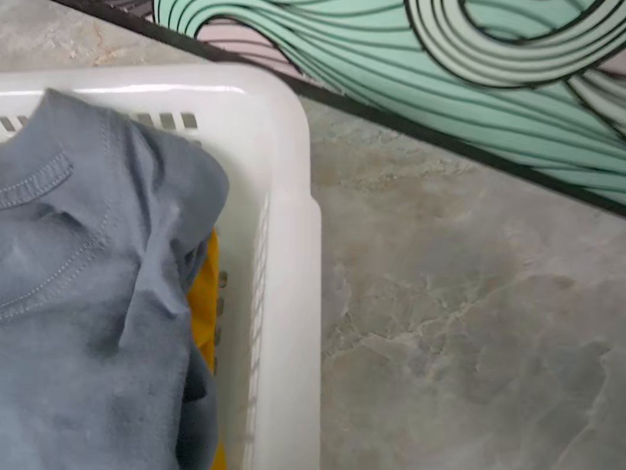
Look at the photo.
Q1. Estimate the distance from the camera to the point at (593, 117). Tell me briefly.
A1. 298 mm or so.

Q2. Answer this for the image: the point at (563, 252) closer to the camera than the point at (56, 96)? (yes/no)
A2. No

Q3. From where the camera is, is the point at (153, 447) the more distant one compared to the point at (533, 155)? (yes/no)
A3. No

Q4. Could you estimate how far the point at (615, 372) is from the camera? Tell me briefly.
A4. I'd say 261 mm.

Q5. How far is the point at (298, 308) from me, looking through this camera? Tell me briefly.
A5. That's 138 mm.

